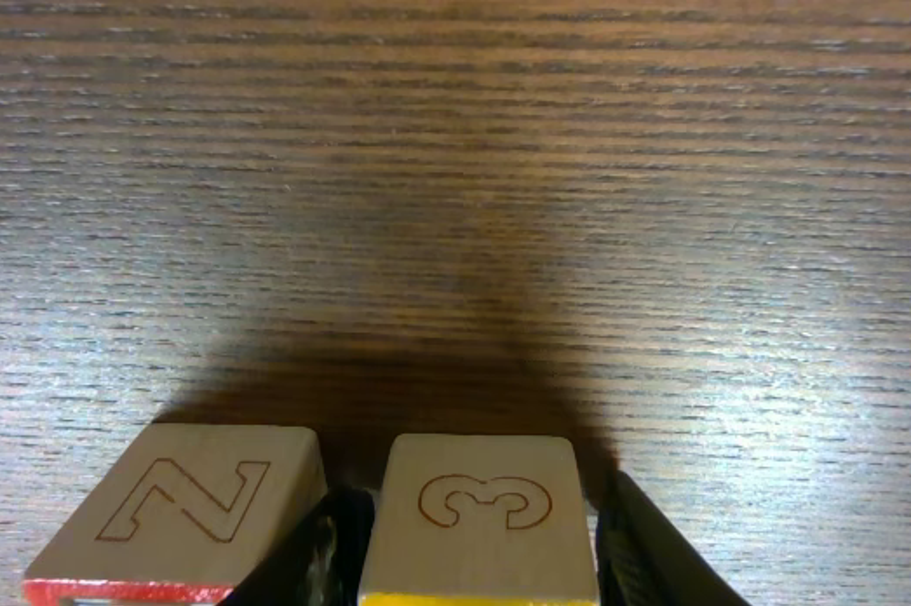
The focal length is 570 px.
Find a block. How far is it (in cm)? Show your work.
Location: (481, 558)
Endpoints: (373, 530), (587, 530)
Apparent span = 587 - 373 = 214 px
Real span ~ 2.9 cm
Distance = focal length * real span / apparent span = 570 * 2.9 / 214 = 7.7 cm
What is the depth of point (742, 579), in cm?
10.5
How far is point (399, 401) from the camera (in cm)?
9.0
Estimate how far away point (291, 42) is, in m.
0.067
